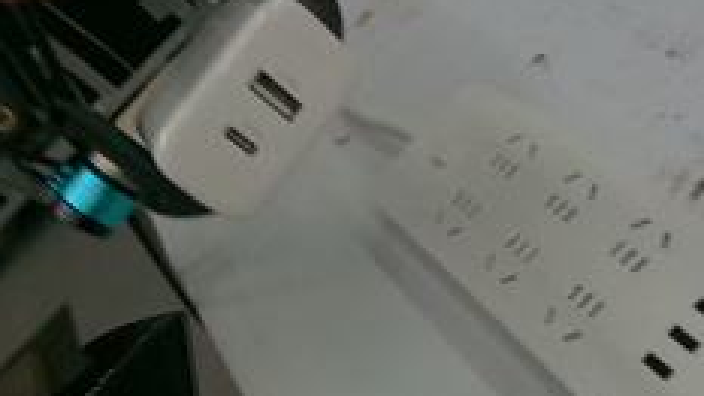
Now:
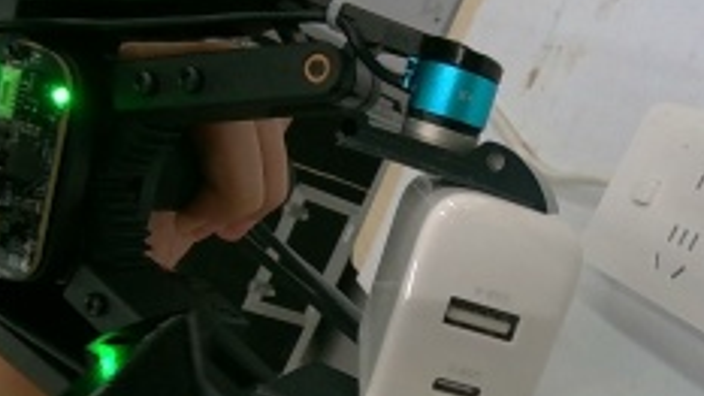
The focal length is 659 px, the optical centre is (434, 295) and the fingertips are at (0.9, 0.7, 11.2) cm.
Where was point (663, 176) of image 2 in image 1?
[463, 146]
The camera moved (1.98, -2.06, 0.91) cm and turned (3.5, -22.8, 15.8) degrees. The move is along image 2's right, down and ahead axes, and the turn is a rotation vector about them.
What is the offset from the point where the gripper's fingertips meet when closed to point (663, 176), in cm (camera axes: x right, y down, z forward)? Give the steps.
Same point in image 1: (463, 146)
Lens distortion: small
With the camera's turn undone = (463, 146) rotated by (-3.5, 22.8, -15.8) degrees = (698, 136)
Disparity in y = 136 - 176 = -40 px
Pixels from centre = 136 - 295 = -159 px
Depth = (focal length * move down - pixels from centre * move ahead) / disparity = (659 * (-2.06) - (-159) * 0.91) / (-40) = (-1357.54 - (-144.69)) / (-40) = -1212.85 / (-40) = 30.3 cm
Right of the camera = (x - centre x) * depth / focal length = (663 - 434) * 30.3 / 659 = 10.5 cm
Down from the camera = (y - centre y) * depth / focal length = (176 - 295) * 30.3 / 659 = -5.5 cm
Offset = (right, down, depth) - fingertips = (10.5, -5.5, 30.3) - (0.9, 0.7, 11.2) = (9.6, -6.2, 19.1) cm
Between the fingers? no
